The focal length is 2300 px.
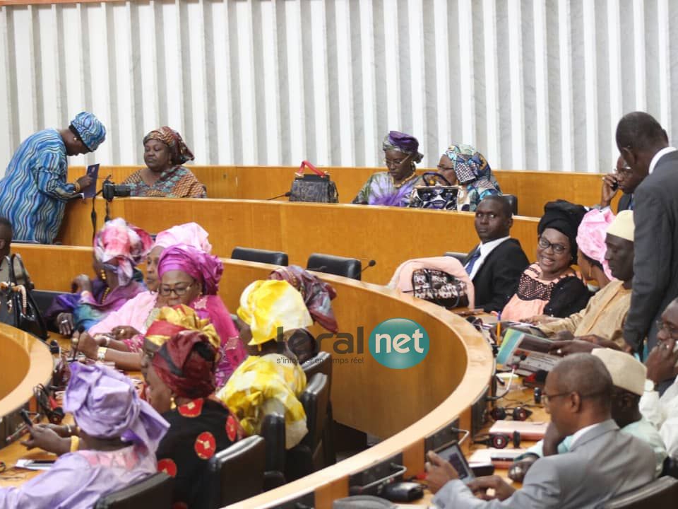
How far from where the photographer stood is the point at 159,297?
983 centimetres

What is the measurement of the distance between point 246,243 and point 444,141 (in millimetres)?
4980

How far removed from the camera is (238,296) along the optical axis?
11.9m

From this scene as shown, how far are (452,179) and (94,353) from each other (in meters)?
6.59

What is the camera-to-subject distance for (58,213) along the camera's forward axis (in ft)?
50.4

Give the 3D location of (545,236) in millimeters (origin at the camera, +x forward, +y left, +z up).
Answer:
(10065, -905, 79)

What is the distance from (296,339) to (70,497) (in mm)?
3471

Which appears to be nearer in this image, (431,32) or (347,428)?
(347,428)

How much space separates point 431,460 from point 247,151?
16.6m

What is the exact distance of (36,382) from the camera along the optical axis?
782 cm

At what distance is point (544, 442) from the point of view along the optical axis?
225 inches

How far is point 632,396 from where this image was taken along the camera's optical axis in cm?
564

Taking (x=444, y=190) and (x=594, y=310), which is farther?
(x=444, y=190)

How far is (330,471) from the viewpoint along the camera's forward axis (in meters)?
5.40

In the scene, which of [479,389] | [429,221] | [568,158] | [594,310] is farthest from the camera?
[568,158]

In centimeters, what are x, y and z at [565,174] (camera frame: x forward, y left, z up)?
(1708, -168, 60)

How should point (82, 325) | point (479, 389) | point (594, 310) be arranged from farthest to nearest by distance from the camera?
point (82, 325) > point (594, 310) > point (479, 389)

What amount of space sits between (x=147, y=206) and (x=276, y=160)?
5.68 meters

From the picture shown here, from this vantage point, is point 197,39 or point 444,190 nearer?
point 444,190

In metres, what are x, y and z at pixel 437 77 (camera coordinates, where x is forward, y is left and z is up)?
(20.46, -0.88, 1.58)

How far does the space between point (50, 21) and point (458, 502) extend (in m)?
17.9

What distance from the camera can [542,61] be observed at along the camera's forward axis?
19521mm

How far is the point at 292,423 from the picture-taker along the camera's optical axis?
7.46 metres
